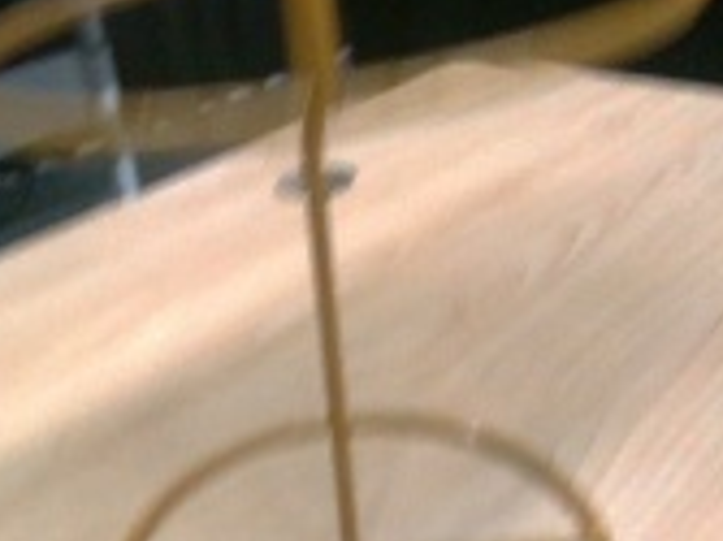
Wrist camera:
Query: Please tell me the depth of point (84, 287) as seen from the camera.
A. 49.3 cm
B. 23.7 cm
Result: A
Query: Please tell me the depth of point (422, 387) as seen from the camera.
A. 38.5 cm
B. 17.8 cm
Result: A
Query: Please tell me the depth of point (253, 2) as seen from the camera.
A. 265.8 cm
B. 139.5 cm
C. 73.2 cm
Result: A
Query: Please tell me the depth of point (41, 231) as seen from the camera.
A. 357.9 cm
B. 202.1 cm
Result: B
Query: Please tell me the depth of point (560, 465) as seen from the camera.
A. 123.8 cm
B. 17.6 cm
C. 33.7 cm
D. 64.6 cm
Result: C
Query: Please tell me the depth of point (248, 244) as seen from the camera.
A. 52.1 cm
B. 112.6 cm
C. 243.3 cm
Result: A
